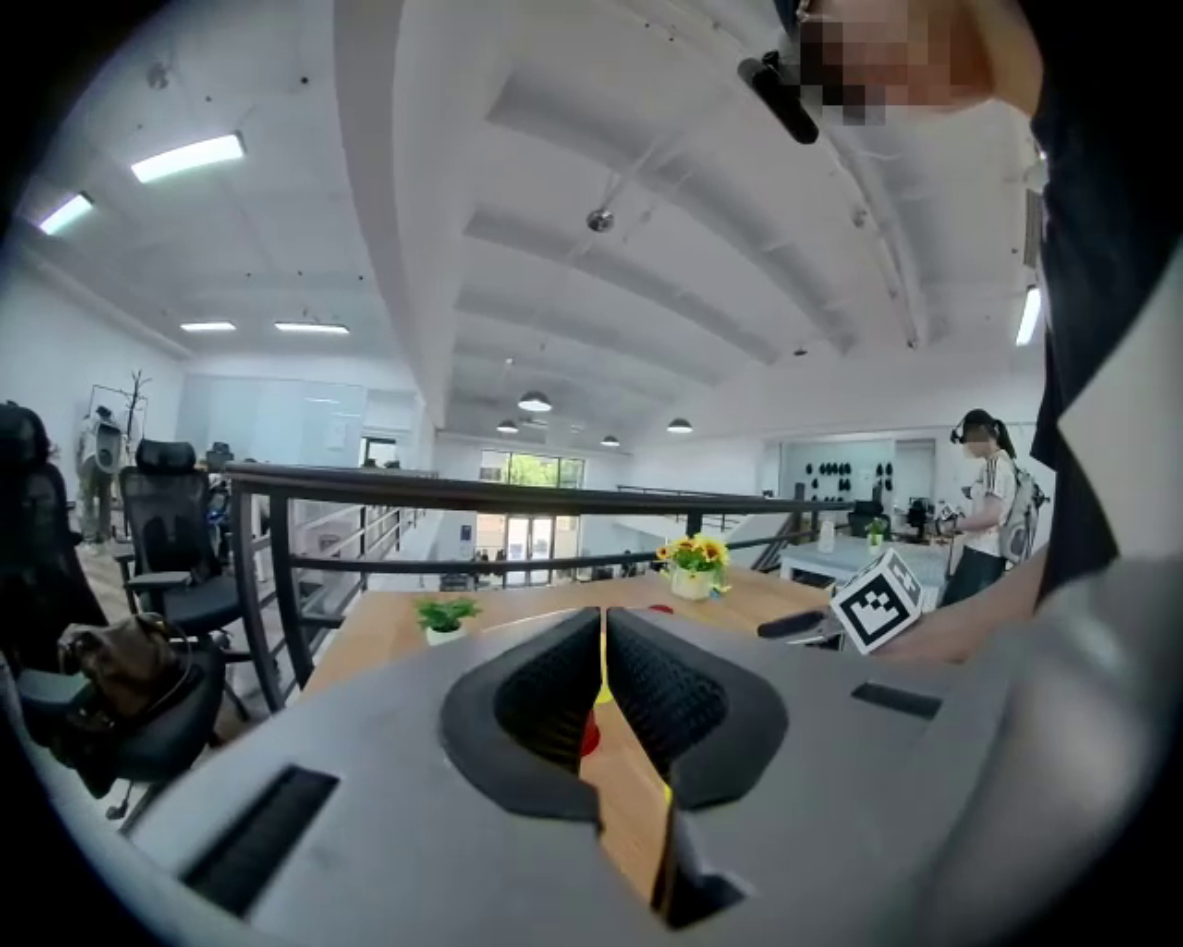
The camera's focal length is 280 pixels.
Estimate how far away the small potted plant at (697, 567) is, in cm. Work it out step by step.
Physical size ≈ 16.4 cm
Edge pixels: (685, 537), (709, 595)
Size in the image = √((709 − 685)² + (595 − 537)²) = 63 px
Distance from the camera = focal length × physical size / size in the image = 280 × 16.4 / 63 = 72.9 cm
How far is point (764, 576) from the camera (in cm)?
88.3
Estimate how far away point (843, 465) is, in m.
4.648
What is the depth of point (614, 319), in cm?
410.9
